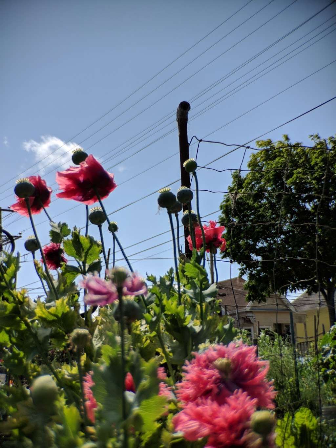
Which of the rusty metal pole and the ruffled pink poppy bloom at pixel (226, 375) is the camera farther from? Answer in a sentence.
Of the rusty metal pole and the ruffled pink poppy bloom at pixel (226, 375), the one sitting further away is the rusty metal pole.
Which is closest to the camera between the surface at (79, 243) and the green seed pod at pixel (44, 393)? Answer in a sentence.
Comparing the surface at (79, 243) with the green seed pod at pixel (44, 393), the nearer to the camera is the green seed pod at pixel (44, 393).
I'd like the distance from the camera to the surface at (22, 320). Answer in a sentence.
The surface at (22, 320) sits 0.765 metres from the camera.
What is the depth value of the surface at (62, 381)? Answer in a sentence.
Measured from the camera, the surface at (62, 381) is 0.750 metres away.
